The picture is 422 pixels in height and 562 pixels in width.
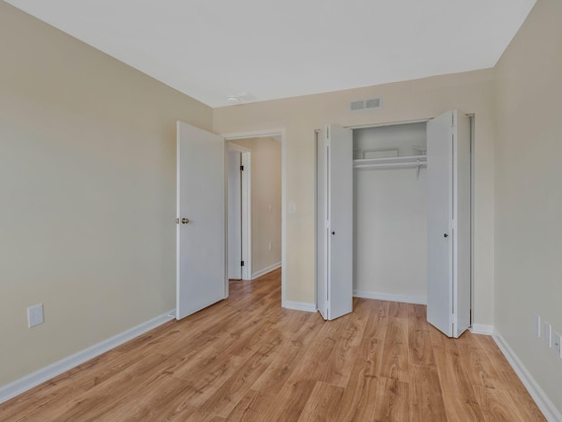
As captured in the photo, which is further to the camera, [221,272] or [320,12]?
[221,272]

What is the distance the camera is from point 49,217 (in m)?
2.06

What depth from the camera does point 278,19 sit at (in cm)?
200

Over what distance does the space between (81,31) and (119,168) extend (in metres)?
1.01

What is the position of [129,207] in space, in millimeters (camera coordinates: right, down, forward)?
(-1340, -35, 2675)

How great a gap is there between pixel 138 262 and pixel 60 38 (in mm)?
1831

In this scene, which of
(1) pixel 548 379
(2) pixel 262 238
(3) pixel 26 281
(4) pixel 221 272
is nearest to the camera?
(1) pixel 548 379

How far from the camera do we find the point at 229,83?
305 centimetres

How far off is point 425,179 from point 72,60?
3542 mm

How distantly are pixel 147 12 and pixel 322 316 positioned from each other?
9.81 feet

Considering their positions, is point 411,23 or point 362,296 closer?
point 411,23

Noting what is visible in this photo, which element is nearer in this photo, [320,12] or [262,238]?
[320,12]

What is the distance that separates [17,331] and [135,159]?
1.52 metres

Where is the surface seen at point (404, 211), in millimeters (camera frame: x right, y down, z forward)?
(1492, 13, 3632)

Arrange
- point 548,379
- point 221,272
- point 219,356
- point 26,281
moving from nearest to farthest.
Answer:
point 548,379 < point 26,281 < point 219,356 < point 221,272

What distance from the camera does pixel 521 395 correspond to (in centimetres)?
182

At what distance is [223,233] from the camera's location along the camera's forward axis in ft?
12.3

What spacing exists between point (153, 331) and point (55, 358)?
2.72 ft

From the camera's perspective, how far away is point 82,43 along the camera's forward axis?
7.47 feet

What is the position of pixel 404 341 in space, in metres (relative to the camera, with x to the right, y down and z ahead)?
(1.07, 1.12, 2.59)

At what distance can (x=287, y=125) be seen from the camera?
3.45 meters

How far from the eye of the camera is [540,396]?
1.71 metres

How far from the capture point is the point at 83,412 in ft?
5.63
